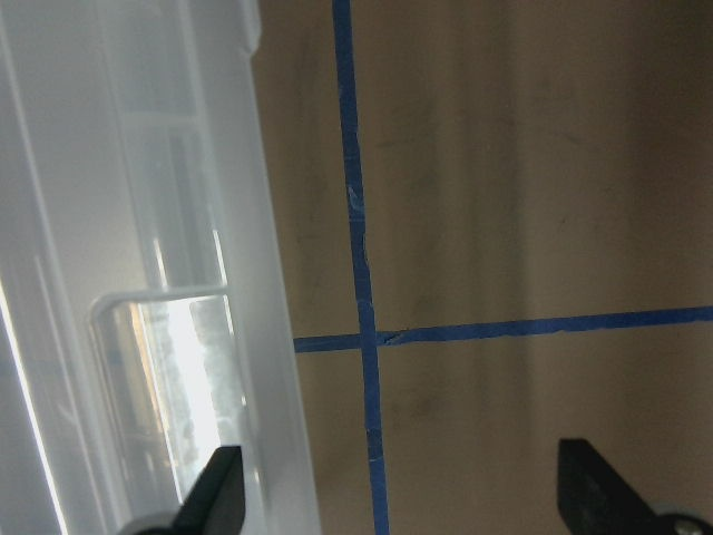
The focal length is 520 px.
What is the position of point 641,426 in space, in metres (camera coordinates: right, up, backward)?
(0.186, -0.105, -0.341)

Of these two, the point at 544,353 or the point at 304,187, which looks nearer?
the point at 304,187

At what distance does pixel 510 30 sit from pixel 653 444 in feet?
0.92

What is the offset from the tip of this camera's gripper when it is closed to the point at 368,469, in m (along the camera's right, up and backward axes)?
(-0.005, -0.078, -0.187)

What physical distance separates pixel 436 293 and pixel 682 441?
19.7cm

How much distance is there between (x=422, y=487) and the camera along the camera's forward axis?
0.35m

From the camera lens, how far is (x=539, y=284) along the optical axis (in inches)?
12.61

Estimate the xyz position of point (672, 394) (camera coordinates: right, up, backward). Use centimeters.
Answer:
(20.4, -8.2, -33.6)

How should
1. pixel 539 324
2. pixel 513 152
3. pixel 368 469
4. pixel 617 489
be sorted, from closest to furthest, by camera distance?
pixel 617 489 < pixel 513 152 < pixel 539 324 < pixel 368 469

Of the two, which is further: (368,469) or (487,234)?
(368,469)

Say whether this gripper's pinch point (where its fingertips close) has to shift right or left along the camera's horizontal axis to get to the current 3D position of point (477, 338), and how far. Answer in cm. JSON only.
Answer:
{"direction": "right", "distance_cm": 6.3}

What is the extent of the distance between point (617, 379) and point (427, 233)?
15.8 cm

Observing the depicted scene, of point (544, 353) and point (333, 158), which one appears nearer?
point (333, 158)

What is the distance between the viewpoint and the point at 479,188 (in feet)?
1.01

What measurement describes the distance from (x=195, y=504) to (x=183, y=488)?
20.6 cm

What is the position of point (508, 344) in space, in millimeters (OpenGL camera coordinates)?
(95, -49, -329)

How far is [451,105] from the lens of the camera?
29.7 cm

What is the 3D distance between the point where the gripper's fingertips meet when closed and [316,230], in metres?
0.18

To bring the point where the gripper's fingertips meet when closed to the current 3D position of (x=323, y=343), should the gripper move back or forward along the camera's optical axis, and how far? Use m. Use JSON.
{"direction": "forward", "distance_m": 0.168}

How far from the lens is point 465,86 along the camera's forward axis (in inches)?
11.62

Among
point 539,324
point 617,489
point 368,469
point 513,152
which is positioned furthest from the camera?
point 368,469

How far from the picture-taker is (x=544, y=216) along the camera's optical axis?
0.31 metres

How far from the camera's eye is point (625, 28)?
0.29 metres

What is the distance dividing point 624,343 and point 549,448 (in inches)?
3.33

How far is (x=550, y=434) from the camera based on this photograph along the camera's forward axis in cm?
34.2

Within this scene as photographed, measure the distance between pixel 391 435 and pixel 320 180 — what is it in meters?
0.17

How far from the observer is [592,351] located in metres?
0.33
